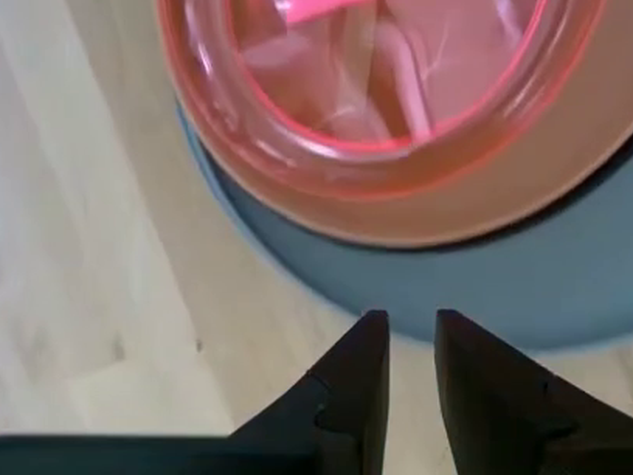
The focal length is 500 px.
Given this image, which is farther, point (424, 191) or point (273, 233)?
point (273, 233)

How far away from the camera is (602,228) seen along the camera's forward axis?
0.18m

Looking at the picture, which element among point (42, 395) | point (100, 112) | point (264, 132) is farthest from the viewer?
point (42, 395)

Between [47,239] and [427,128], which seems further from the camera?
[47,239]

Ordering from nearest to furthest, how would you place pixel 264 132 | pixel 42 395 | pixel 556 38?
pixel 556 38, pixel 264 132, pixel 42 395

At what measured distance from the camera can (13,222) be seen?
29.5 cm

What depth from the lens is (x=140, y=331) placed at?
0.28 meters

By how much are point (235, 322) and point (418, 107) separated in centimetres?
14.3

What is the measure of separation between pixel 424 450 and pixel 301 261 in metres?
0.11

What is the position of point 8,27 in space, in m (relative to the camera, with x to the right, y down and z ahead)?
(-0.159, -0.109, 0.280)

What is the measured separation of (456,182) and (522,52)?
0.141 feet

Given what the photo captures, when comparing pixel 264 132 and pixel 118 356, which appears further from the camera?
pixel 118 356

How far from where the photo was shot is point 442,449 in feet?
0.74

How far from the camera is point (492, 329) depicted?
193mm

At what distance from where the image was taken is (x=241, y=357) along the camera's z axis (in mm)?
256

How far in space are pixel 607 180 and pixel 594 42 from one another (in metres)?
0.06

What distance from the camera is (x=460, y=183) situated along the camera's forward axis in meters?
0.16

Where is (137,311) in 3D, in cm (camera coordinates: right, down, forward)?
(-9.4, 3.9, 27.4)

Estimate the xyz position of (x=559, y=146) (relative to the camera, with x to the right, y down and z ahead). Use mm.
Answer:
(72, -27, 143)

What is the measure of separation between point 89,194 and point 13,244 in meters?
0.06

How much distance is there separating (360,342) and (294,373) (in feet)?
0.55

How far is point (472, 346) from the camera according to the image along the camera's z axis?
8.2 cm

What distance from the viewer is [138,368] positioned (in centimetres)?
27.8
